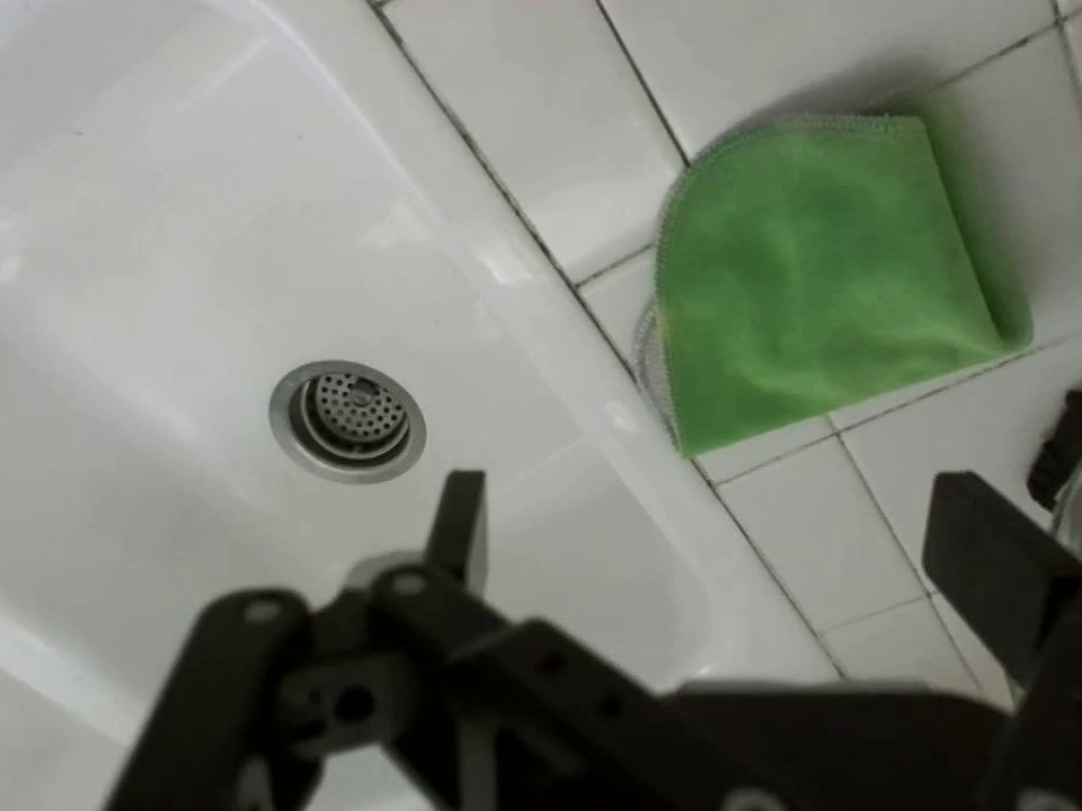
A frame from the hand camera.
Between the white sink at (113, 294) and the folded green cloth at (824, 282), the lens is nearest to the folded green cloth.
For the folded green cloth at (824, 282), the width is 10.6 cm.
